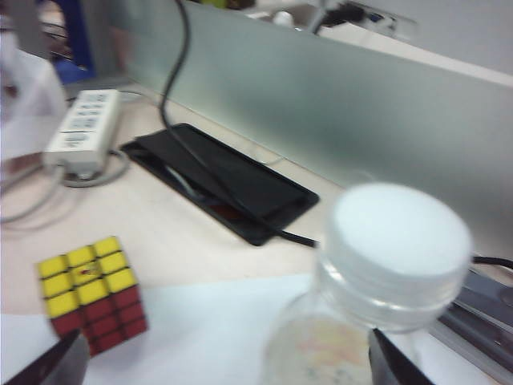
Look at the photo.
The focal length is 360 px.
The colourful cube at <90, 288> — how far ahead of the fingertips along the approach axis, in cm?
11.7 cm
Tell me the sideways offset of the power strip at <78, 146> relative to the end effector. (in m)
left 0.208 m
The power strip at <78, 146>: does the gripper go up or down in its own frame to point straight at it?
down
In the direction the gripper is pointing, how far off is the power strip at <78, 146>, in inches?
12.7 in
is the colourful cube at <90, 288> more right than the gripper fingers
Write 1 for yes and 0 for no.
0
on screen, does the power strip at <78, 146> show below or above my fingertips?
above
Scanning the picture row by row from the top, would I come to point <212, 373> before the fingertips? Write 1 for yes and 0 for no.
0
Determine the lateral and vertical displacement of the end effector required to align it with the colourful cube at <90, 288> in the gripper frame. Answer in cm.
left 11.2 cm, then down 10.8 cm
